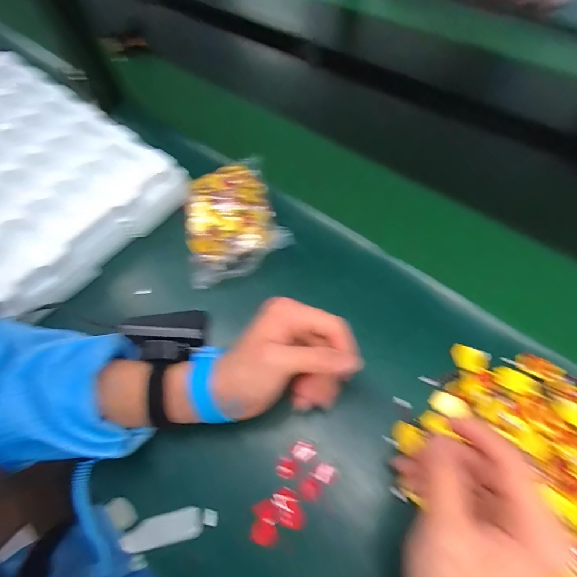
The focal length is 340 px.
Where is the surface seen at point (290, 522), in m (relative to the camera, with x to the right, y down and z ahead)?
(0.002, 0.188, 0.274)

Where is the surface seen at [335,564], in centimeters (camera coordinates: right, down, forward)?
(3.7, 21.8, 27.0)

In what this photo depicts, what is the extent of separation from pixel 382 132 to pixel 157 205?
349 mm

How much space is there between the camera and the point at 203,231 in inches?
15.63

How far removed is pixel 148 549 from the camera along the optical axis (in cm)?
27.7

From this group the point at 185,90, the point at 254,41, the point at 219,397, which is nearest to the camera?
the point at 219,397

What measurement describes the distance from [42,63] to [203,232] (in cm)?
62.1

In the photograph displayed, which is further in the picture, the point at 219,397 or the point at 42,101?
the point at 42,101

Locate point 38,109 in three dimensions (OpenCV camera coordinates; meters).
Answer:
(-0.374, -0.267, 0.510)

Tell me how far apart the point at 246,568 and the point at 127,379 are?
17.8 centimetres

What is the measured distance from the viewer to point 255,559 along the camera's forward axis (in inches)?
10.73

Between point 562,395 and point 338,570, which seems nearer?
point 338,570

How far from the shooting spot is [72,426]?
26.8 cm

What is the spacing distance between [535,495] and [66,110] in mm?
676

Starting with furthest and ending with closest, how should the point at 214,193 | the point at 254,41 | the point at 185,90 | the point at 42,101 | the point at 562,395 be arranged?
the point at 254,41 → the point at 185,90 → the point at 42,101 → the point at 214,193 → the point at 562,395

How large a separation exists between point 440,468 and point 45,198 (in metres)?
0.491

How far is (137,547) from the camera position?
276 millimetres

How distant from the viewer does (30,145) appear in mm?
475

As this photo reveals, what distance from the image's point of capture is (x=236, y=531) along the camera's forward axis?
0.923 ft

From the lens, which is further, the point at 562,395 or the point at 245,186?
the point at 245,186

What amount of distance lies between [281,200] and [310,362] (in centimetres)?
24.6

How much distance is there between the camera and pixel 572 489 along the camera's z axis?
0.857 feet

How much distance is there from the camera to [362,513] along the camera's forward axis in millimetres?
283
